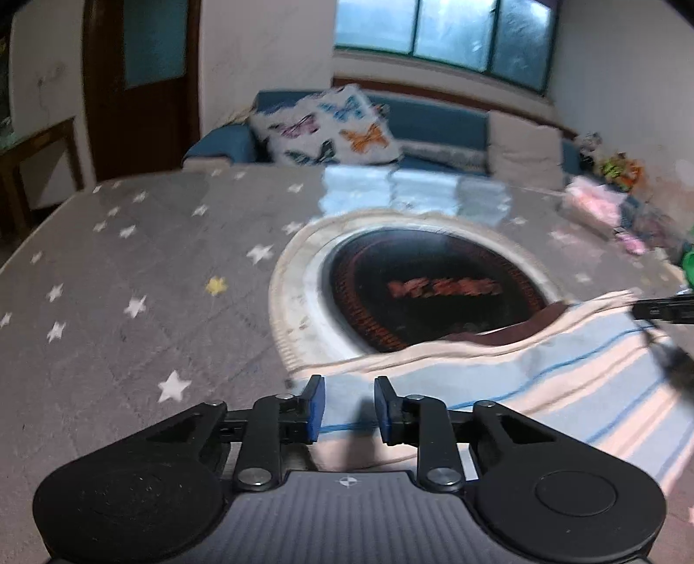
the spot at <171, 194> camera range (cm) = 43
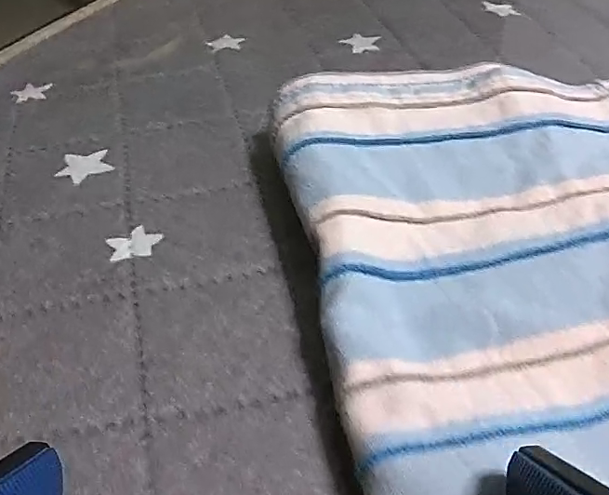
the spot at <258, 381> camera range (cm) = 21
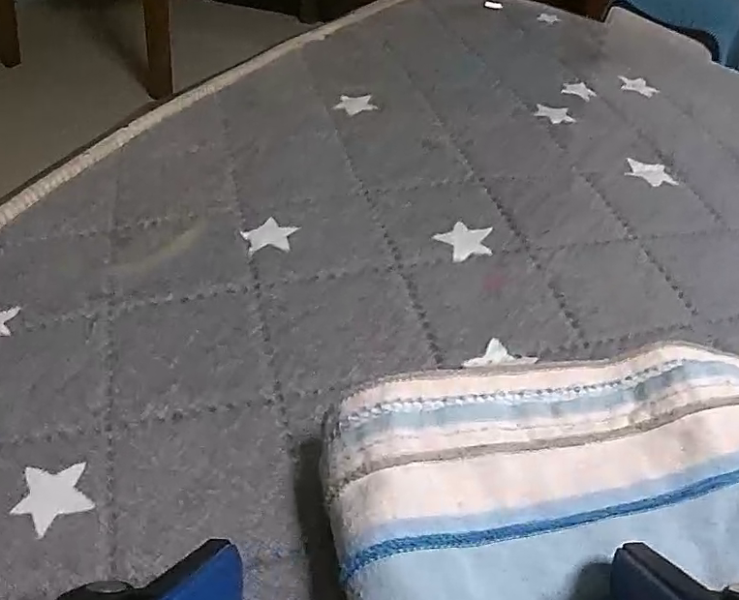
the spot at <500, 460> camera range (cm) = 18
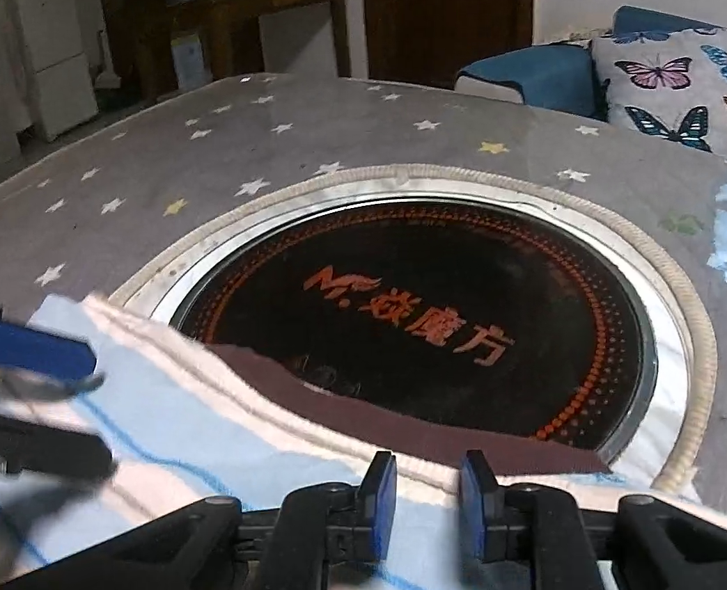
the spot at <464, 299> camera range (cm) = 26
